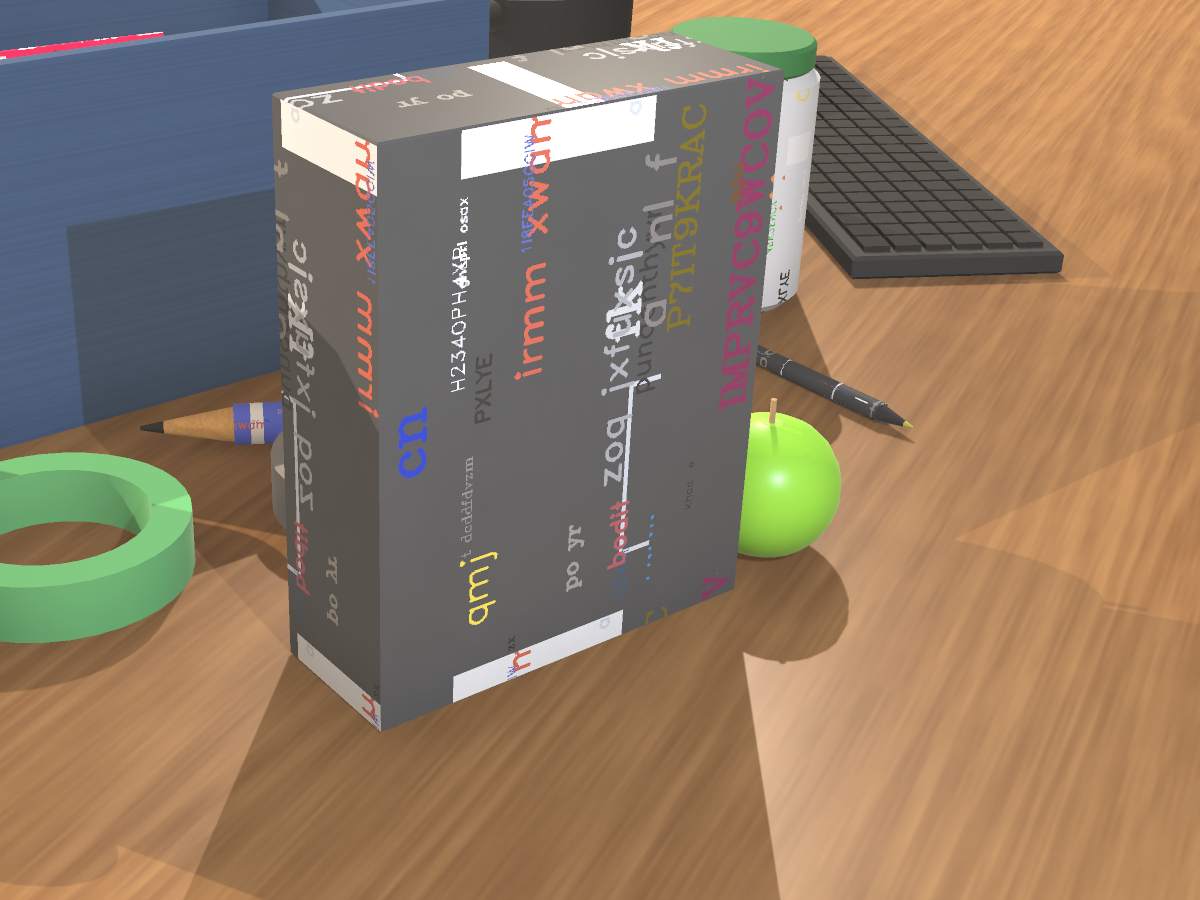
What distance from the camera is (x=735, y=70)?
620 millimetres

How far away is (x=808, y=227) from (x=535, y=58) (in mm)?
502

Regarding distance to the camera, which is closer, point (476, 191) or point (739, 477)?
point (476, 191)

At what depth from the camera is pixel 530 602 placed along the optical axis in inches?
25.46

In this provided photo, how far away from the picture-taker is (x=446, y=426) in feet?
1.929

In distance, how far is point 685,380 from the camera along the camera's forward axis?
0.654 m

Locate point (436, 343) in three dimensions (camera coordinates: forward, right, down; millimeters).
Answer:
(572, -52, -34)

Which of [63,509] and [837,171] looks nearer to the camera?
[63,509]

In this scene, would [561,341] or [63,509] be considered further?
[63,509]

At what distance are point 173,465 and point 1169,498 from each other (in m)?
0.445

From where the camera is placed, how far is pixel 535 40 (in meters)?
1.209

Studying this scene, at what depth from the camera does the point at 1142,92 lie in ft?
4.689

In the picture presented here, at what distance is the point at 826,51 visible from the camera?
4.905ft

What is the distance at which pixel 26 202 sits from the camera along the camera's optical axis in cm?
76.1

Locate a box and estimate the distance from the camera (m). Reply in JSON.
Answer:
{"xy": [515, 356], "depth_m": 0.596}

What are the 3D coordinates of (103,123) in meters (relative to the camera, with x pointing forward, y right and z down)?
(0.771, -0.213, -0.140)

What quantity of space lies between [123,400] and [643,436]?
297mm

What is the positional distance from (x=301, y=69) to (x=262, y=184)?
0.184ft
